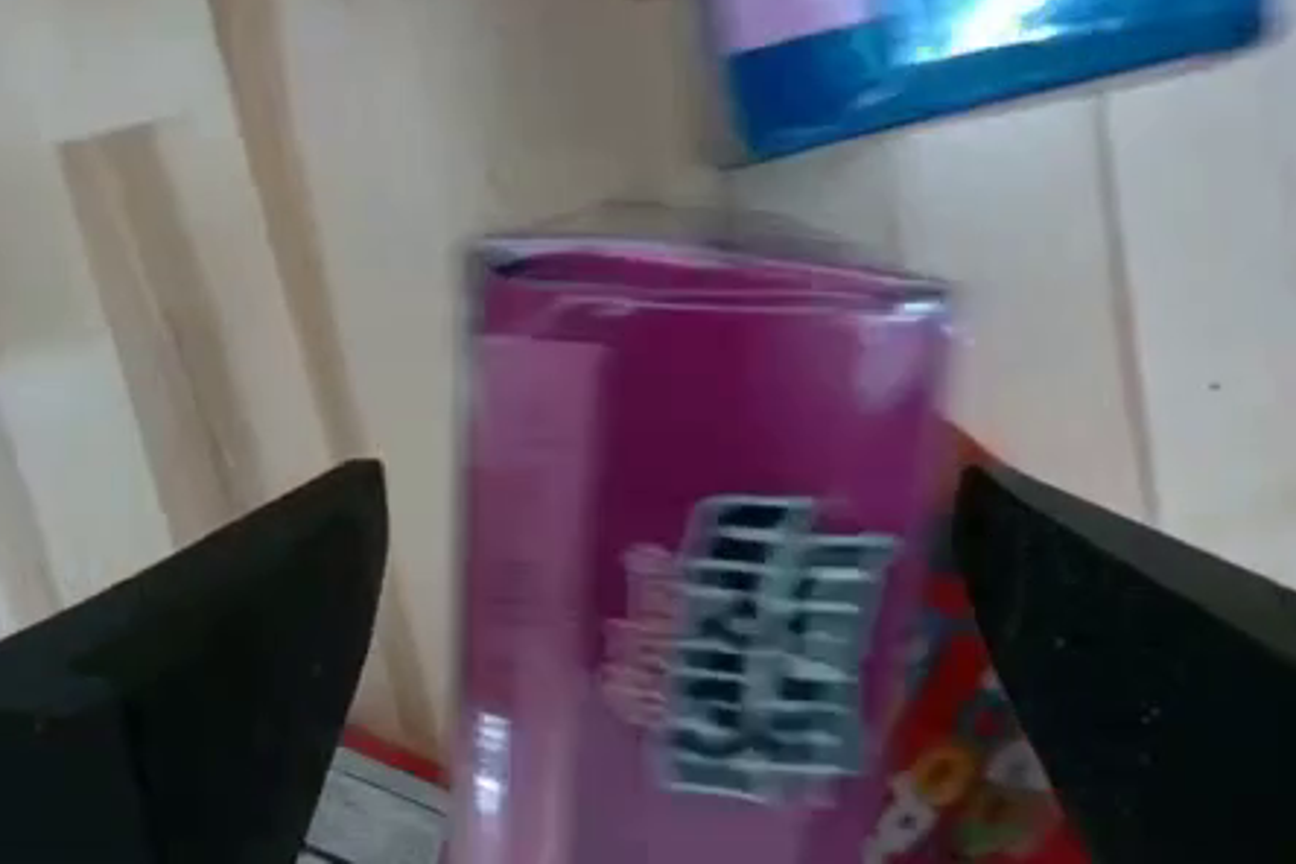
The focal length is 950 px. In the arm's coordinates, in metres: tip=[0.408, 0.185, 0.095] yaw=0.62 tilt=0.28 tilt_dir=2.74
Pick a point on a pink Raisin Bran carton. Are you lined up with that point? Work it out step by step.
Pink Raisin Bran carton: pixel (704, 386)
Where the gripper would land: (671, 502)
Error right in the picture ≈ 0.005 m
Error up in the picture ≈ 0.019 m
Picture right, in the arm's axes = (cos(yaw), sin(yaw)) = (cos(0.62), sin(0.62)) = (0.814, 0.581)
Picture up, in the arm's axes = (-sin(yaw), cos(yaw)) = (-0.581, 0.814)
Move = error right × picture right + error up × picture up = 0.005 × (0.814, 0.581) + 0.019 × (-0.581, 0.814) = (-0.007, 0.018) m
New position = tip + move = (0.408, 0.185) + (-0.007, 0.018) = (0.401, 0.203) m
Distance to move = √((-0.007)² + 0.018²) = 0.019 m
Lined up (within 0.02 m)? 0.019 < 0.02, so yes
